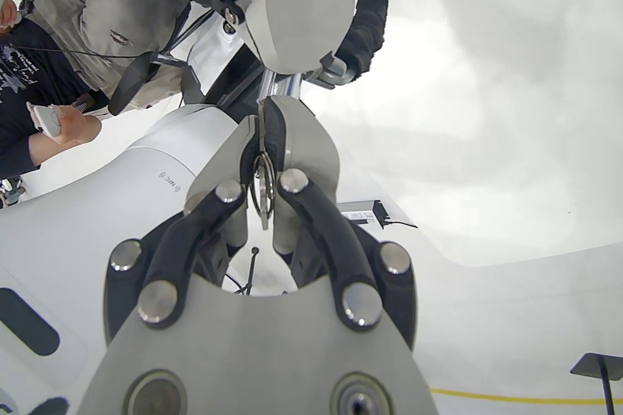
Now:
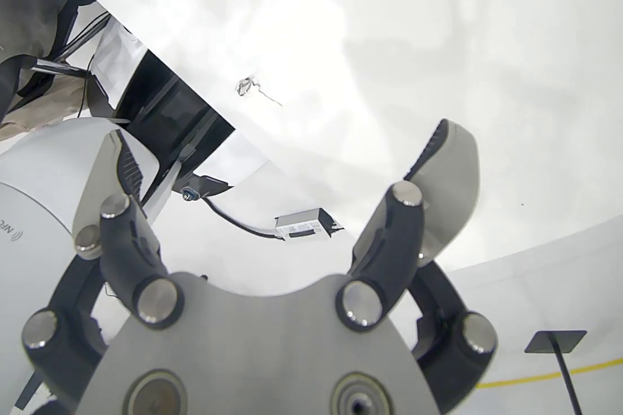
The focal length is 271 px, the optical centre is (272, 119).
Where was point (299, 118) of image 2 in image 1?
[379, 122]
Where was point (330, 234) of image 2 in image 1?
[382, 226]
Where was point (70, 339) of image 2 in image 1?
on the gripper
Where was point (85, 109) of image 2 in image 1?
[179, 93]
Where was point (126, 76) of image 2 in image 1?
[218, 69]
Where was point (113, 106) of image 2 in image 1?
[204, 92]
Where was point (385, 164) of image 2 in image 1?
[449, 165]
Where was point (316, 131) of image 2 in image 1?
[392, 134]
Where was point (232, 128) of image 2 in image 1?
hidden
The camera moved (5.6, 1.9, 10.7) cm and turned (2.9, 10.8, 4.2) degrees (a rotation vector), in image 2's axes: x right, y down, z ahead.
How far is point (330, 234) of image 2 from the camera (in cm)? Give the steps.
Same point in image 1: (382, 226)
Lens distortion: small
With the camera's turn undone = (382, 226) rotated by (-2.9, -10.8, -4.2) degrees = (335, 229)
Shift in x = 335 - 330 = 5 px, too small to triangulate
Depth ≈ 129.0 cm
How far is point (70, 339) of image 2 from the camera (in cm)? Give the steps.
Same point in image 1: it moves with the camera, so can't triangulate
Depth ≈ 6.4 cm
